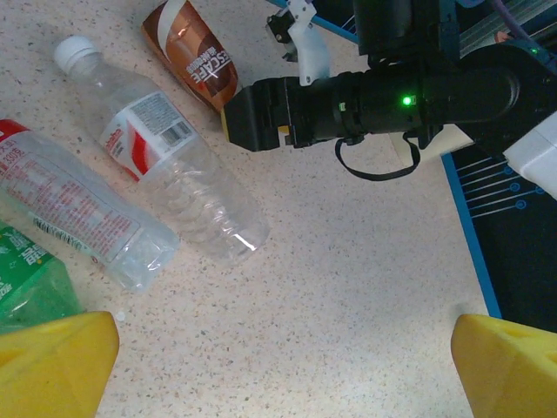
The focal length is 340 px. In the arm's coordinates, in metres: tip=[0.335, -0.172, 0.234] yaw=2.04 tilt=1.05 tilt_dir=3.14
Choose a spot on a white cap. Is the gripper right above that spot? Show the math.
White cap: at (72, 48)
Spot straight below the gripper: (103, 345)
Error right in the picture ≈ -0.076 m
Error up in the picture ≈ 0.218 m
Picture right, in the arm's axes = (cos(yaw), sin(yaw)) = (cos(2.04), sin(2.04)) = (-0.452, 0.892)
Picture up, in the arm's axes = (-sin(yaw), cos(yaw)) = (-0.892, -0.452)
Move = error right · picture right + error up · picture up = -0.076 · (-0.452, 0.892) + 0.218 · (-0.892, -0.452) = (-0.160, -0.166) m
New position = tip + move = (0.335, -0.172) + (-0.160, -0.166) = (0.175, -0.338) m
Length of the move = √((-0.160)² + (-0.166)²) = 0.231 m
Lined up (within 0.02 m)? 0.231 ≥ 0.02, so no
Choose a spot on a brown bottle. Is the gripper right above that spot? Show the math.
Brown bottle: at (175, 30)
Spot straight below the gripper: (103, 345)
Error right in the picture ≈ -0.005 m, ignoring height (the point only appears right of the landing spot because of the viewpoint)
Error up in the picture ≈ 0.271 m
Picture right, in the arm's axes = (cos(yaw), sin(yaw)) = (cos(2.04), sin(2.04)) = (-0.452, 0.892)
Picture up, in the arm's axes = (-sin(yaw), cos(yaw)) = (-0.892, -0.452)
Move = error right · picture right + error up · picture up = -0.005 · (-0.452, 0.892) + 0.271 · (-0.892, -0.452) = (-0.239, -0.127) m
New position = tip + move = (0.335, -0.172) + (-0.239, -0.127) = (0.096, -0.299) m
Length of the move = √((-0.239)² + (-0.127)²) = 0.271 m
Lined up (within 0.02 m)? 0.271 ≥ 0.02, so no
